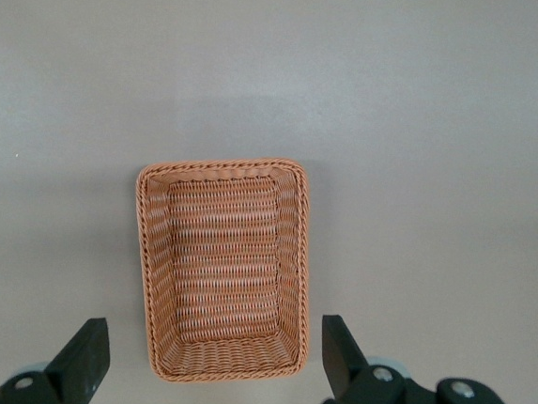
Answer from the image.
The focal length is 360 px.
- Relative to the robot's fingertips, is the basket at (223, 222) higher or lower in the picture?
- higher
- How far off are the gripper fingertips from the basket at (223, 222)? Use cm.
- 41.3cm
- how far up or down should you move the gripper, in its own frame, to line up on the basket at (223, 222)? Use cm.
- down: 3.8cm
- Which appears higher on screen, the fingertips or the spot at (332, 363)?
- the fingertips
